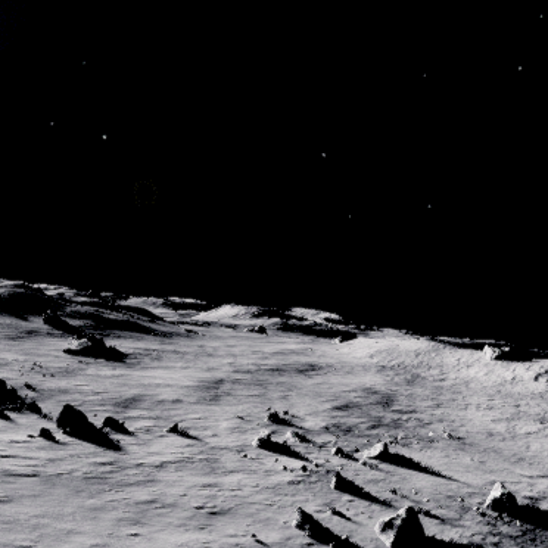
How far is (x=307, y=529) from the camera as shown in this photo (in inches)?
612

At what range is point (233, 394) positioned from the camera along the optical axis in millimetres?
44713

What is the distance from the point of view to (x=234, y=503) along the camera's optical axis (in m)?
17.0

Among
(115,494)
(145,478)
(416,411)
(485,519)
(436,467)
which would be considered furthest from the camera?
(416,411)

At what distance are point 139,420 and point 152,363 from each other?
33177mm

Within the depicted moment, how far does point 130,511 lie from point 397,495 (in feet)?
40.5

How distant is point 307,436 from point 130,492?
1677 centimetres

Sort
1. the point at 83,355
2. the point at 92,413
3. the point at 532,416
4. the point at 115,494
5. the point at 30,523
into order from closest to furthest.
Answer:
the point at 30,523 < the point at 115,494 < the point at 92,413 < the point at 532,416 < the point at 83,355

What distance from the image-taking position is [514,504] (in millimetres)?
21251

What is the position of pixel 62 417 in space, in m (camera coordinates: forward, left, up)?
(24.48, 11.31, -7.72)

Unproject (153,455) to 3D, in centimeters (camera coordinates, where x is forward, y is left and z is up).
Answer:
(2188, 570, -858)

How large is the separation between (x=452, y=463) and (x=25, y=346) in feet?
184

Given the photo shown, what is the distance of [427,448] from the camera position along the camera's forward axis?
31965 millimetres

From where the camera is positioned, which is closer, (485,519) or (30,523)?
(30,523)

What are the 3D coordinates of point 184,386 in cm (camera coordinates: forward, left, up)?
(4568, 886, -1114)

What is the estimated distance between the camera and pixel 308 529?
50.9ft

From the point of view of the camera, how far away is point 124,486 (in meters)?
16.5

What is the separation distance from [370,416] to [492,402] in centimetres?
2163

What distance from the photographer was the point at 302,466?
915 inches

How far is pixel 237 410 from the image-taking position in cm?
3725

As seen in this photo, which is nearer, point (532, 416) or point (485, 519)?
point (485, 519)

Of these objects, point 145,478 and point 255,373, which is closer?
point 145,478

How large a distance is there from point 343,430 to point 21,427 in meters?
21.1
